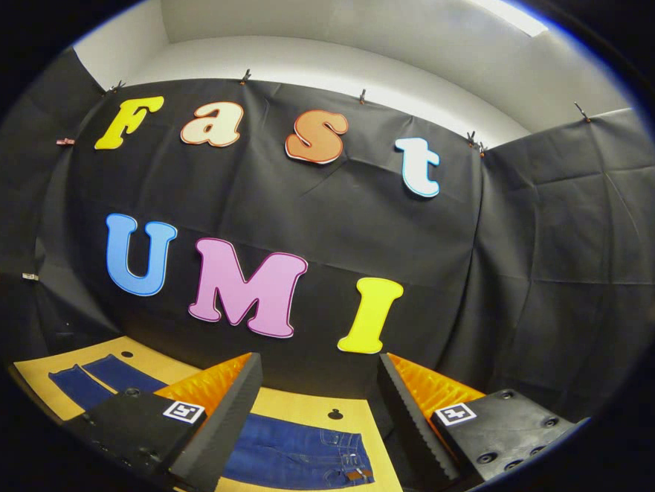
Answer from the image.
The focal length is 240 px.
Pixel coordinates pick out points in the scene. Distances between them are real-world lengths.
Prompt: Based on this photo, what's the distance between the spot at pixel <306, 131> and the spot at pixel <427, 300>?
Response: 78.7 cm

Prompt: Give me the range from the camera to the spot at pixel <427, 300>.
Response: 74.3 cm

Prompt: What distance is the spot at pixel <261, 242> from the camera at?
Response: 70.8 cm

Prompt: Now find how far the spot at pixel <473, 255> is from the spot at pixel <261, 242>.
Response: 74.6 cm

